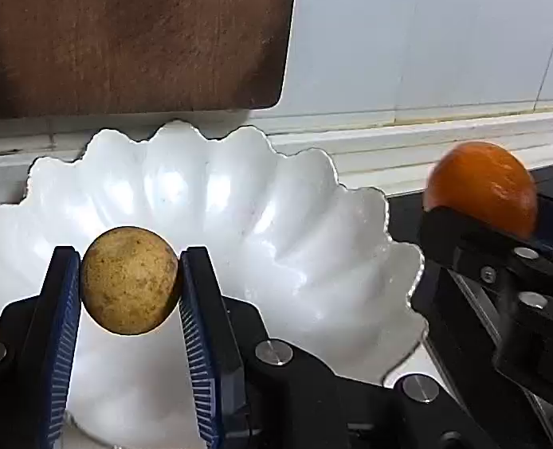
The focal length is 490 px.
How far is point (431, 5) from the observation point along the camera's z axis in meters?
0.423

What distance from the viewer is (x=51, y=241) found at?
1.050 ft

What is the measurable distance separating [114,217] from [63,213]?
4.4 cm

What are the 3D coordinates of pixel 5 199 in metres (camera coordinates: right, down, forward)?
(-0.231, -0.017, 0.376)

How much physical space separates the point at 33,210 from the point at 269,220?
18.7 cm

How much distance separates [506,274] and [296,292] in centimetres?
24.3

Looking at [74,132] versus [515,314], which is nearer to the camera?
[515,314]

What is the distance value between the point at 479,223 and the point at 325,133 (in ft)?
1.084

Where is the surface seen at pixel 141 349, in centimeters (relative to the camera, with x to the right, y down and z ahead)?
(-8.3, 8.3, 30.5)

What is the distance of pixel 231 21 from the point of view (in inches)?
12.94

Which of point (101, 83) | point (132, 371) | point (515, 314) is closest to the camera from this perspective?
point (515, 314)

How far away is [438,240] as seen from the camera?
161 mm

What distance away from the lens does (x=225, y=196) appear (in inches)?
16.08

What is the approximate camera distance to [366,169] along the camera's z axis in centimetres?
50.7

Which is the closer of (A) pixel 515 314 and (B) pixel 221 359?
(B) pixel 221 359

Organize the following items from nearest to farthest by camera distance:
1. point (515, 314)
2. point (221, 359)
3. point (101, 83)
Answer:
point (221, 359), point (515, 314), point (101, 83)

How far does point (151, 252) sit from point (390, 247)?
0.256 m

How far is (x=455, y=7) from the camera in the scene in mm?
435

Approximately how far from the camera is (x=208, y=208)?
405 millimetres

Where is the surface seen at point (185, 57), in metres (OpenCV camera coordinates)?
(-0.064, -0.120, 0.335)

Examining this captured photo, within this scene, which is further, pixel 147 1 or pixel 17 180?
pixel 17 180

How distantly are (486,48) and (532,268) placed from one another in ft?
1.474

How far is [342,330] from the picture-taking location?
0.335m
